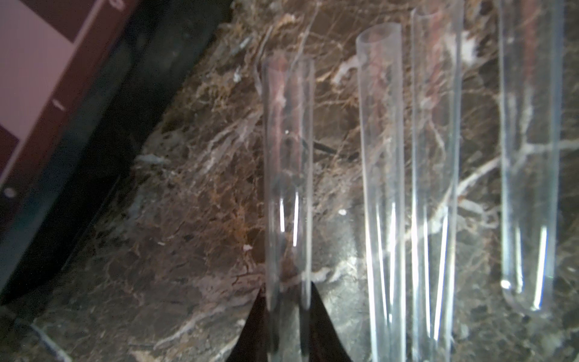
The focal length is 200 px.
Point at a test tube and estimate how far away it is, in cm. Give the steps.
Pixel: (378, 43)
Endpoints: (364, 193), (404, 192)
Size in the image = √((404 - 364)² + (193 - 192)²) = 40 px
Actual size ≈ 1.8 cm
Distance = focal length · actual size / size in the image = 200 · 1.8 / 40 = 9.0 cm
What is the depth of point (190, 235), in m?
0.095
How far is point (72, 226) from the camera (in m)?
0.083
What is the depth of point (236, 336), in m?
0.101
